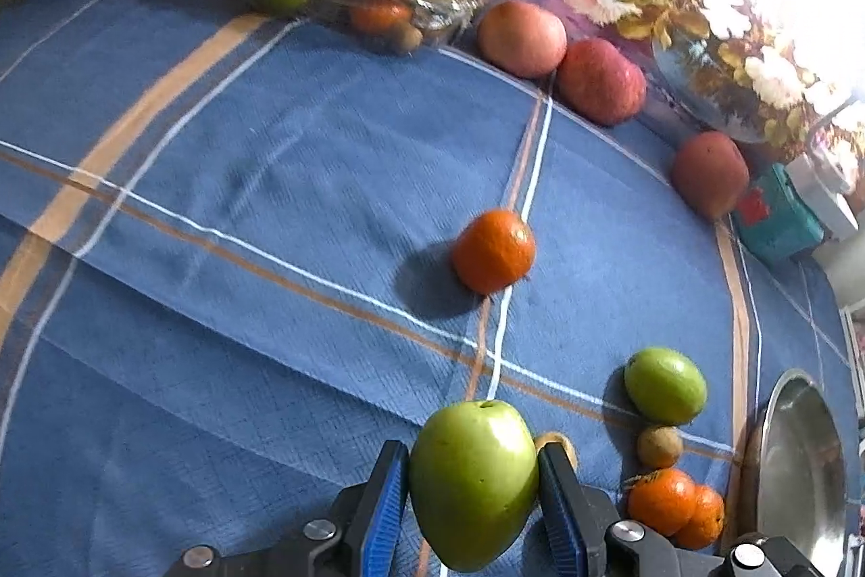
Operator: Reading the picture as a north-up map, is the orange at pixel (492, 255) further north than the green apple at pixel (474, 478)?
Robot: yes
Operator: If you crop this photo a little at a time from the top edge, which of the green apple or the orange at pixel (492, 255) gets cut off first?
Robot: the orange
